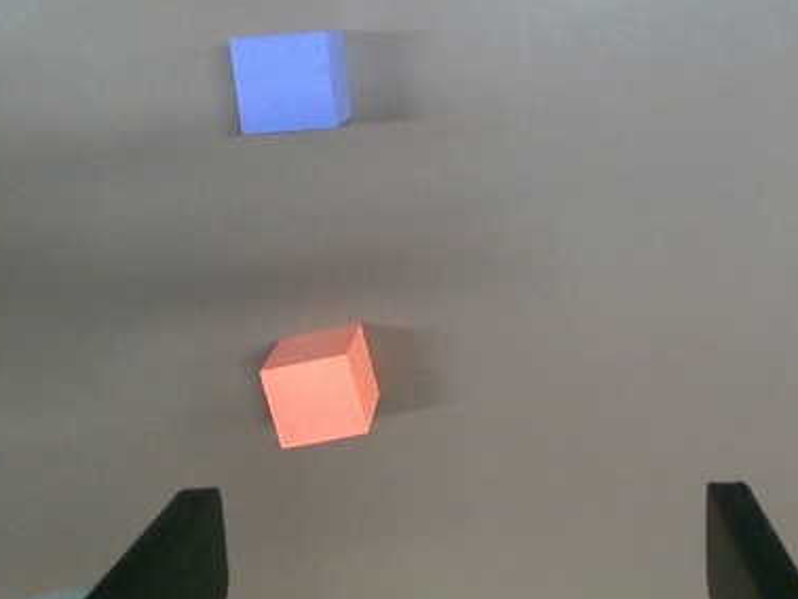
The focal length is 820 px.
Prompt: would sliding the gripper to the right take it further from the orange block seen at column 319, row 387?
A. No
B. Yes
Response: B

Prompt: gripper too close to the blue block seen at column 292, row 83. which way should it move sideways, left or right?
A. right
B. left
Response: A

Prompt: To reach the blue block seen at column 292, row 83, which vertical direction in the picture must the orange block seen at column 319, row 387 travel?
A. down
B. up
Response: B

